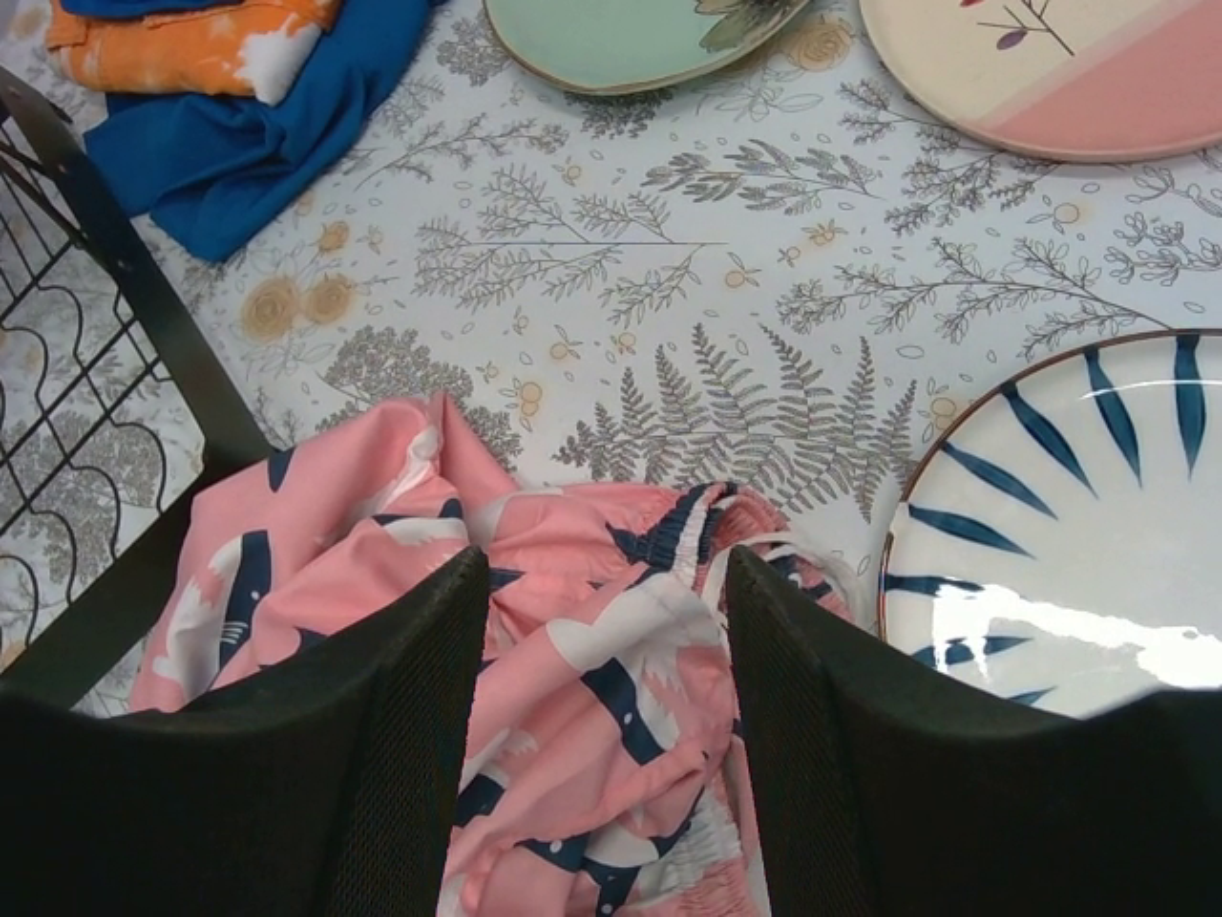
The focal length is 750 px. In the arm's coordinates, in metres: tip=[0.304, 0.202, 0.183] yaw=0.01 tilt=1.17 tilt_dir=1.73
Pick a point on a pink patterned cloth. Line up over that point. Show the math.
Pink patterned cloth: pixel (604, 793)
Spot straight below the gripper: (745, 622)
Error right in the image ~ -0.041 m
Error up in the image ~ -0.060 m
Image right, in the arm's axes = (cos(yaw), sin(yaw)) = (cos(0.01), sin(0.01)) = (1.000, 0.010)
Image up, in the arm's axes = (-sin(yaw), cos(yaw)) = (-0.010, 1.000)
Move = error right * image right + error up * image up = -0.041 * (1.000, 0.010) + (-0.060) * (-0.010, 1.000) = (-0.040, -0.060) m
New position = tip + move = (0.304, 0.202) + (-0.040, -0.060) = (0.264, 0.142) m
Distance to move = sqrt((-0.040)**2 + (-0.060)**2) = 0.072 m
Lined up already (within 0.02 m)? 0.072 >= 0.02, so no
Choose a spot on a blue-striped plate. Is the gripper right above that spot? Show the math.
Blue-striped plate: pixel (1054, 558)
Spot straight below the gripper: (745, 622)
Error right in the image ~ 0.112 m
Error up in the image ~ 0.020 m
Image right, in the arm's axes = (cos(yaw), sin(yaw)) = (cos(0.01), sin(0.01)) = (1.000, 0.010)
Image up, in the arm's axes = (-sin(yaw), cos(yaw)) = (-0.010, 1.000)
Move = error right * image right + error up * image up = 0.112 * (1.000, 0.010) + 0.020 * (-0.010, 1.000) = (0.112, 0.021) m
New position = tip + move = (0.304, 0.202) + (0.112, 0.021) = (0.416, 0.223) m
Distance to move = sqrt(0.112**2 + 0.021**2) = 0.114 m
Lined up (within 0.02 m)? 0.114 >= 0.02, so no
